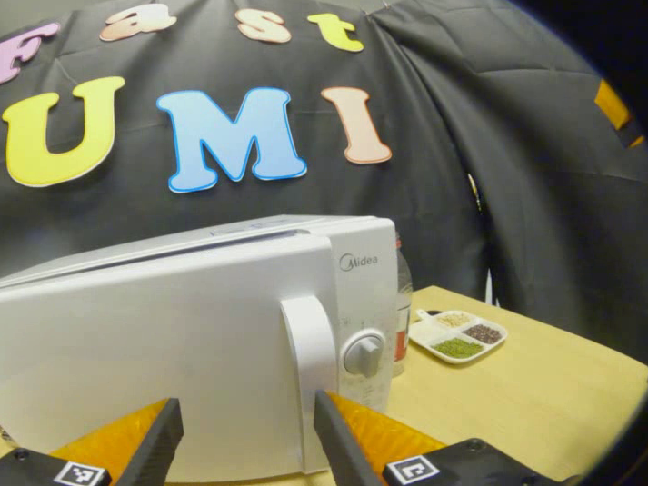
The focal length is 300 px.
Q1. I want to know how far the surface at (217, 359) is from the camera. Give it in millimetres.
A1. 149 mm

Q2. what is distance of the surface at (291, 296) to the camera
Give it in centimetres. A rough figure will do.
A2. 16 cm

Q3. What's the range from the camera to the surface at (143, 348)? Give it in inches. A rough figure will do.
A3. 5 in

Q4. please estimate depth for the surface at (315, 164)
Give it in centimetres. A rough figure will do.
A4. 77 cm

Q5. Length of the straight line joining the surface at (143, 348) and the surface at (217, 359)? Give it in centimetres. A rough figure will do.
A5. 5 cm

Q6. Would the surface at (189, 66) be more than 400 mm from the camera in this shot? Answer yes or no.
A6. yes

